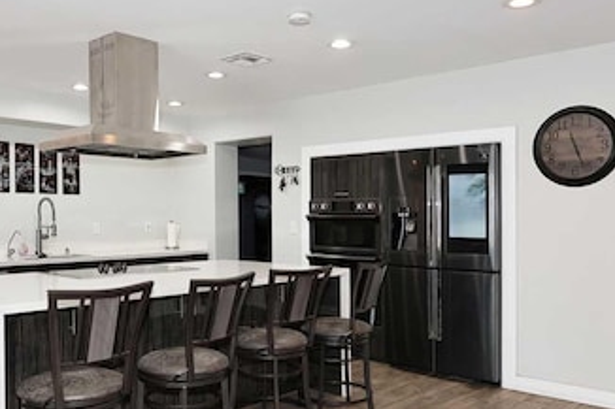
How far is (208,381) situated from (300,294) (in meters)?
0.90

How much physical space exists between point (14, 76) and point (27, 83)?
29 centimetres

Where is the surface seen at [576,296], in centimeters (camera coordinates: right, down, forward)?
(185, 66, 465)

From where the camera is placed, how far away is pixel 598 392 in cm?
454

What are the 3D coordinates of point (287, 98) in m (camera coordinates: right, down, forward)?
(-0.22, -1.04, 6.26)

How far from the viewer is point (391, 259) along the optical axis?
17.7 ft

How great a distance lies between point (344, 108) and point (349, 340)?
266cm

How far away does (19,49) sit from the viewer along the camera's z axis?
4.15m

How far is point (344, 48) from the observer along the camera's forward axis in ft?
14.5

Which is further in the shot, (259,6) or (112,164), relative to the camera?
(112,164)

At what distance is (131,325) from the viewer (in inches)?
101

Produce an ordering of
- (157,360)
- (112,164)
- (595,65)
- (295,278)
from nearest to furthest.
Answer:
(157,360)
(295,278)
(595,65)
(112,164)

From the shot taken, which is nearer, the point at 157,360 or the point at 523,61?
the point at 157,360

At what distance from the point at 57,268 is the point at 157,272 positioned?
6.68ft

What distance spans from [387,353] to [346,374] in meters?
1.24

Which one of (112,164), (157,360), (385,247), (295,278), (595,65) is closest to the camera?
(157,360)

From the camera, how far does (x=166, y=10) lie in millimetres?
3487

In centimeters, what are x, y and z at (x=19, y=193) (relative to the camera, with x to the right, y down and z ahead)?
(-281, -11, 583)

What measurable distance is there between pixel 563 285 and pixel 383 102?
2087 mm

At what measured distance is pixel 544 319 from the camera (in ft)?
15.7

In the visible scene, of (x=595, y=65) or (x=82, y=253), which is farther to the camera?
(x=82, y=253)

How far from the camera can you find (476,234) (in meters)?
5.03

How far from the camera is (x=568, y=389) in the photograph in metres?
4.66
